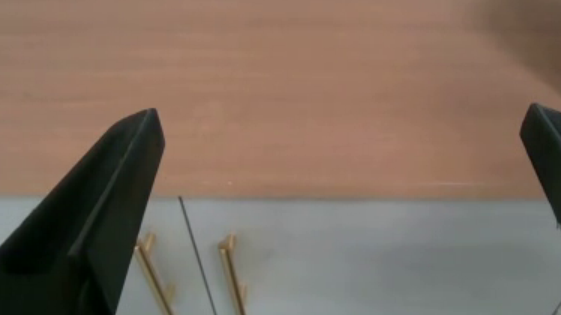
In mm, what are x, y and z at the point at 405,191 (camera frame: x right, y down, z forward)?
(103, 28, 393)

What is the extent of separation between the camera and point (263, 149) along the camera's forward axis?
434mm

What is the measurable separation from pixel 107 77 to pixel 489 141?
0.393 m

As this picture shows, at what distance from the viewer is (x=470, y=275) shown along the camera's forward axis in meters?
0.492

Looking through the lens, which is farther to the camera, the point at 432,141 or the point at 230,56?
the point at 230,56

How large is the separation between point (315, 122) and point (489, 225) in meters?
0.182

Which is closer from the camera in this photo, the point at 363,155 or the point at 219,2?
the point at 363,155

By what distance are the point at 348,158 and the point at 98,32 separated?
14.14 inches

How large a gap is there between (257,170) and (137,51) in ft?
0.780

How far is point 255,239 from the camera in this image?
0.444m

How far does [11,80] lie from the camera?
530 millimetres

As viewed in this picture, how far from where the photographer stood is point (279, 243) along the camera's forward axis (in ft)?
1.476

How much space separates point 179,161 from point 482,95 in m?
0.301

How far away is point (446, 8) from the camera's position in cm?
59.4

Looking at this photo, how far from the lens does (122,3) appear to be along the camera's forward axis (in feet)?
2.092

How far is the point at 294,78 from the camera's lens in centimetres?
50.5

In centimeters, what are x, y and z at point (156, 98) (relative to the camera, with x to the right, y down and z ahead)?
(-12.4, -6.0, 49.3)

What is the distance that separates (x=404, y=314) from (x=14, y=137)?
1.520ft

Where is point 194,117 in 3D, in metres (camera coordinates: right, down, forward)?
(-0.083, -0.038, 0.470)

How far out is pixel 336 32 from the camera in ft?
1.856

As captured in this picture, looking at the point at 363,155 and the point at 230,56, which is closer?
the point at 363,155
